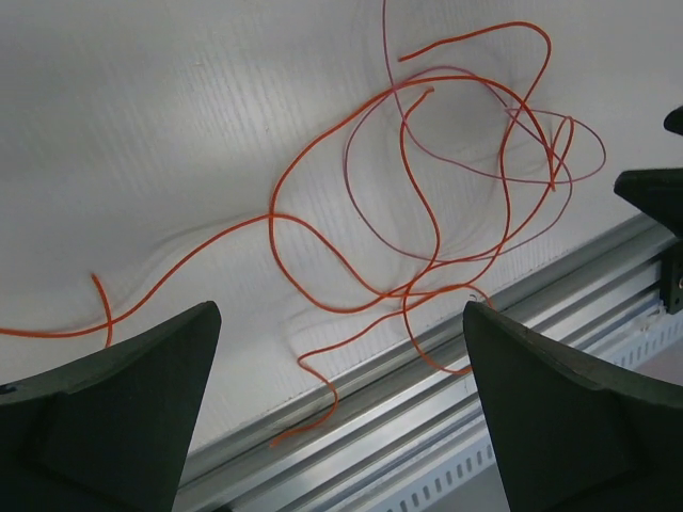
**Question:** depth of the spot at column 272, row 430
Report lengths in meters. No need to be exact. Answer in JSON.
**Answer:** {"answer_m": 0.27}

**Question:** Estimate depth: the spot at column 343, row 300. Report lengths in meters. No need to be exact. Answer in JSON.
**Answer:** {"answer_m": 0.25}

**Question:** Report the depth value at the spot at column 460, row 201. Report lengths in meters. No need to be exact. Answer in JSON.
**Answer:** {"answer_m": 0.26}

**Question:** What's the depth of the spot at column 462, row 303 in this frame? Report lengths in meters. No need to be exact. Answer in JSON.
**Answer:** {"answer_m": 0.29}

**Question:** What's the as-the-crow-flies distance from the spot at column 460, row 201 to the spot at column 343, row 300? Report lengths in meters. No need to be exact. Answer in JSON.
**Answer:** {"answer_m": 0.10}

